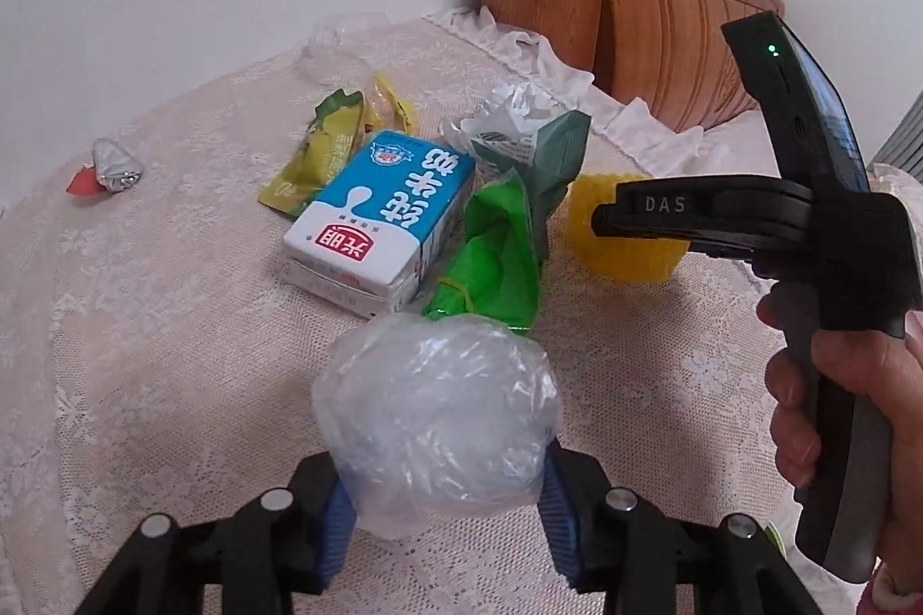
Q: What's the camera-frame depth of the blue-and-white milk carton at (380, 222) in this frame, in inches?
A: 7.7
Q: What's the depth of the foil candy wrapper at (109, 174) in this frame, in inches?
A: 9.0
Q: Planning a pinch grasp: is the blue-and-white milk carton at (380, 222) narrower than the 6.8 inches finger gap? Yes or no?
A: Yes.
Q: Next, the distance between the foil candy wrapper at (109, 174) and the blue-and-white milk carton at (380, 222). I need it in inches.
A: 9.4
